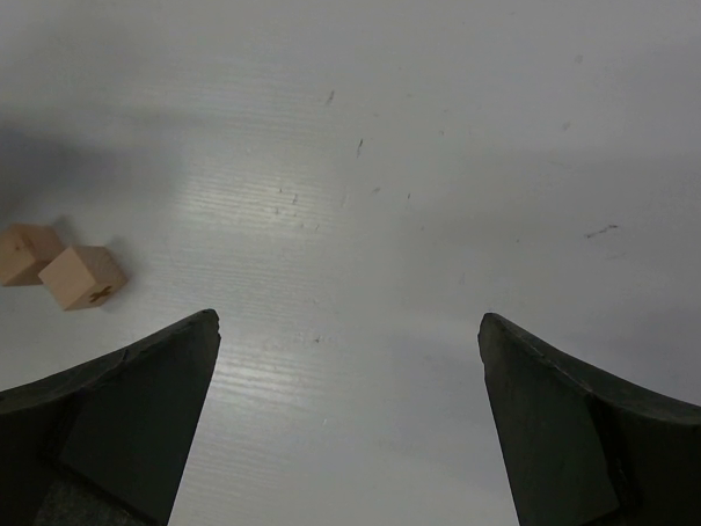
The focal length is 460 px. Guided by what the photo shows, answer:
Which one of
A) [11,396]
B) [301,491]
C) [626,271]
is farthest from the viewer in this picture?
[301,491]

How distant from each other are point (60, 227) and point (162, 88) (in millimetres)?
118

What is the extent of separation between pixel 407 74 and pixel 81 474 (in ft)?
0.849

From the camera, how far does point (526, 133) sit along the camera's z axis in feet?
0.861

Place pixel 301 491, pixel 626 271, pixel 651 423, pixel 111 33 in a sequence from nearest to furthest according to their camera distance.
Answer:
pixel 651 423
pixel 626 271
pixel 301 491
pixel 111 33

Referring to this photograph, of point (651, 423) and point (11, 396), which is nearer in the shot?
point (651, 423)

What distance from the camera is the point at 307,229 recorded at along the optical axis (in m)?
0.284

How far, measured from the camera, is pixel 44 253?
0.959 feet

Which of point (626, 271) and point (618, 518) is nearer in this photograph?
point (618, 518)

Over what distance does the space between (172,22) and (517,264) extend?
0.269 meters

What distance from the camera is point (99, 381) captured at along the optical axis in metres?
0.089

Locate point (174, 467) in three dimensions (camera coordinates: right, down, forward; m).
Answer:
(-0.046, 0.053, 0.118)

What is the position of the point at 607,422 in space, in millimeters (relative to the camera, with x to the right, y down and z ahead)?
(40, 25, 69)

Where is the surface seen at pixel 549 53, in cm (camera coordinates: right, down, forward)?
(11.6, -12.2, 26.0)

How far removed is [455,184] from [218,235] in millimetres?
152

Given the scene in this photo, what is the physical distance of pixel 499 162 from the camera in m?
0.265

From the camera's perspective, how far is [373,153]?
0.277 m

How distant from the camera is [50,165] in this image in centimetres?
31.4

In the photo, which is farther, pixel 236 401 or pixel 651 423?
pixel 236 401

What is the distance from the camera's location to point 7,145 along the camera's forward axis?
0.320 m

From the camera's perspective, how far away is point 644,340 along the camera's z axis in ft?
0.825

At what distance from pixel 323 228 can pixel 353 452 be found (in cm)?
13.9

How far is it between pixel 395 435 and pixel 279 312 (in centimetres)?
10.4
